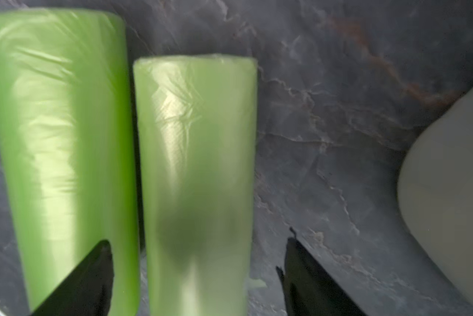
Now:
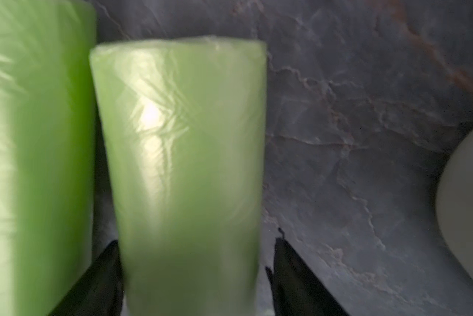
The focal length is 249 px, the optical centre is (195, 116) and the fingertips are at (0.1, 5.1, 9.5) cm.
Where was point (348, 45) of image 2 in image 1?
[323, 63]
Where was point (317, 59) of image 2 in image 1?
[299, 73]
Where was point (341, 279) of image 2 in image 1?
[323, 261]
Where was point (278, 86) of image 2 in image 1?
[268, 93]
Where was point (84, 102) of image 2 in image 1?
[122, 92]
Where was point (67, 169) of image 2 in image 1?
[111, 144]
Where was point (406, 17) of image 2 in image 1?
[366, 42]
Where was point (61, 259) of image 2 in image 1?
[111, 216]
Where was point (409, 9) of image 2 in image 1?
[368, 36]
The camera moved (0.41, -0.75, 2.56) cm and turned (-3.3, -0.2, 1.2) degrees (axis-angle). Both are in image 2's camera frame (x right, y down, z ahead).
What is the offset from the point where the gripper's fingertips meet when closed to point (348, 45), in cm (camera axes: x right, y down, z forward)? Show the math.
Same point in image 1: (323, 63)
Lens distortion: small
Without the rotation = (323, 63) rotated by (3.3, 0.2, -1.2) degrees = (325, 45)
Parallax in x = 325 - 348 = -23 px
Pixels from centre = 325 - 195 = 130 px
Depth = (focal length * move right - pixels from centre * move ahead) / parallax = (249 * 0.41 - 130 * 2.56) / (-23) = (102.09 - 332.8) / (-23) = -230.71 / (-23) = 10.0 cm
Right of the camera ~ 6.2 cm
Down from the camera ~ -2.6 cm
From the fingertips = (right, down, depth) - fingertips = (6.2, -2.6, 10.0) - (0.1, 5.1, 9.5) = (6.1, -7.7, 0.5) cm
Between the fingers? no
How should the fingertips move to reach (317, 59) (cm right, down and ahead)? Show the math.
Same point in image 1: (299, 73)
Lens distortion: small
Without the rotation = (299, 73) rotated by (3.3, 0.2, -1.2) degrees = (300, 56)
Parallax in x = 300 - 317 = -17 px
Pixels from centre = 300 - 195 = 105 px
Depth = (focal length * move right - pixels from centre * move ahead) / parallax = (249 * 0.41 - 105 * 2.56) / (-17) = (102.09 - 268.8) / (-17) = -166.71 / (-17) = 9.8 cm
Right of the camera = (x - centre x) * depth / focal length = (317 - 195) * 9.8 / 249 = 4.8 cm
Down from the camera = (y - centre y) * depth / focal length = (59 - 116) * 9.8 / 249 = -2.2 cm
From the fingertips = (right, down, depth) - fingertips = (4.8, -2.2, 9.8) - (0.1, 5.1, 9.5) = (4.7, -7.3, 0.3) cm
Between the fingers? no
